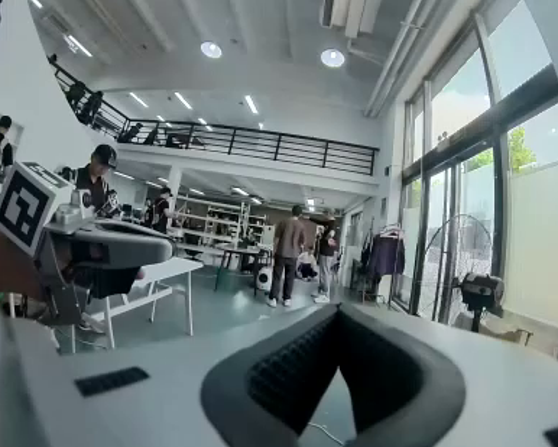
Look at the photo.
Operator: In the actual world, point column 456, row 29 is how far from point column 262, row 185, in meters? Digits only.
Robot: 5.7
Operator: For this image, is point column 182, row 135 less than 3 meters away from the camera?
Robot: no
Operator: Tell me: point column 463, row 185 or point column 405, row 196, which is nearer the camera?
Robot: point column 463, row 185
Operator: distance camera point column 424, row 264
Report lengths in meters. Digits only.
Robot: 2.8
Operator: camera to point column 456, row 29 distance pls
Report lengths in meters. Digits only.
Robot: 1.8
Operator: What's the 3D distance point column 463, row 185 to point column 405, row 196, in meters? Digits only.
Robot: 1.9
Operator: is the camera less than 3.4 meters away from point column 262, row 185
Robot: no
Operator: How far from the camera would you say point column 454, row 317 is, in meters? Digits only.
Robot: 1.9
